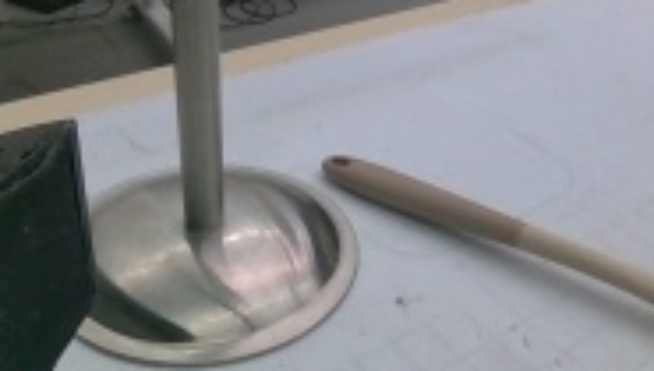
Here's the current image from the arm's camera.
Compared with the spot at pixel (351, 44), is the spot at pixel (213, 79) closer to the camera?
Answer: yes
At what distance from the camera does the spot at pixel (302, 90) appear? Give it in cm.
Answer: The distance from the camera to the spot at pixel (302, 90) comes out to 53.4cm.
What's the depth to the spot at pixel (291, 118)? Give it in cm.
Answer: The depth of the spot at pixel (291, 118) is 50.2cm.
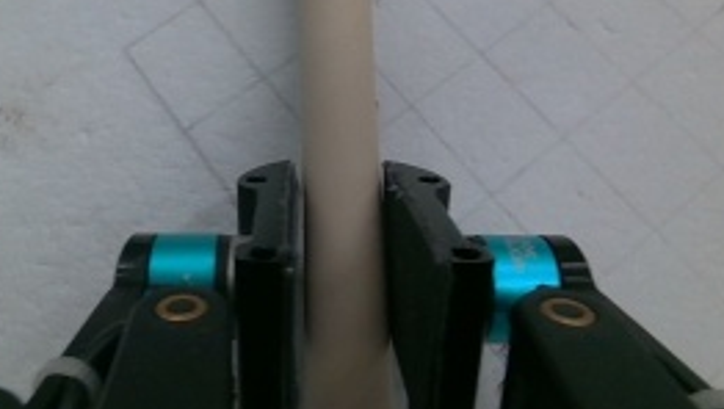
Compared with the spot at pixel (565, 388), is the spot at pixel (203, 40) closer to the camera?
Answer: no
At what distance from the camera does the spot at pixel (75, 269) appear? Give it in cm.
Answer: The distance from the camera to the spot at pixel (75, 269) comes out to 10.9cm.
What's the depth to the spot at pixel (473, 258)? Give it in cm.
Answer: The depth of the spot at pixel (473, 258) is 7.5cm.
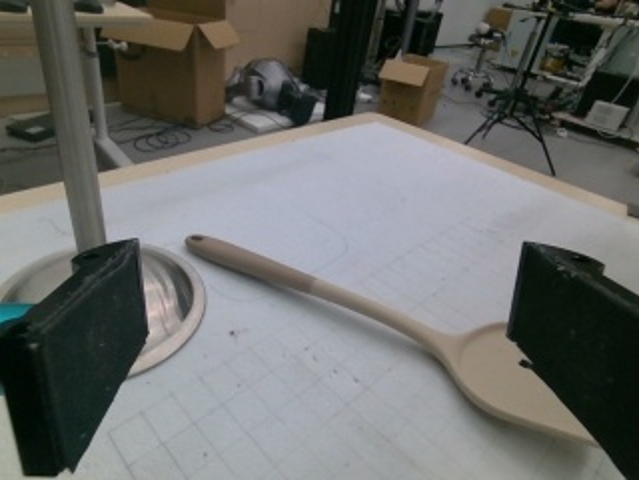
Compared with the spot at pixel (468, 119), is the spot at pixel (348, 115) closer to the camera?
Answer: yes
At what distance from the camera does the spot at pixel (138, 161) appear? Give it in cm.
Answer: The distance from the camera to the spot at pixel (138, 161) comes out to 190.5cm.
What's the depth to the spot at pixel (190, 319)? Give it in cm.
Answer: The depth of the spot at pixel (190, 319) is 30.0cm.
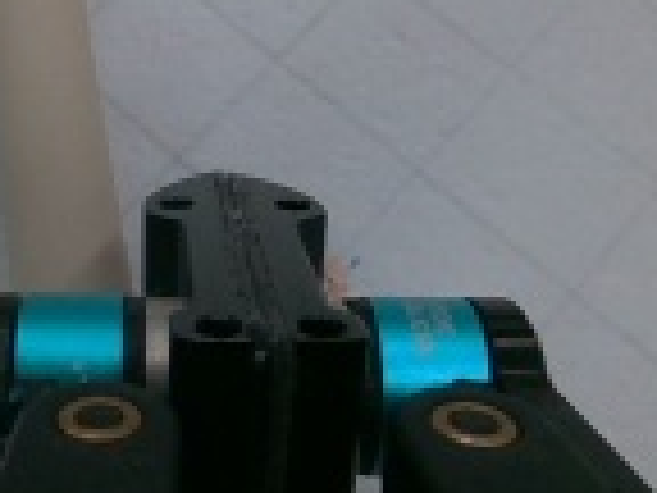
Compared with the spot at pixel (61, 207), is the spot at pixel (344, 280) closer to the camera?
Answer: no
At what distance from the camera does the spot at pixel (504, 15) appear? Give it in cm.
Answer: The distance from the camera to the spot at pixel (504, 15) comes out to 14.1cm.
What's the depth to the spot at pixel (481, 477)? Give it in cm.
Answer: The depth of the spot at pixel (481, 477) is 6.7cm.
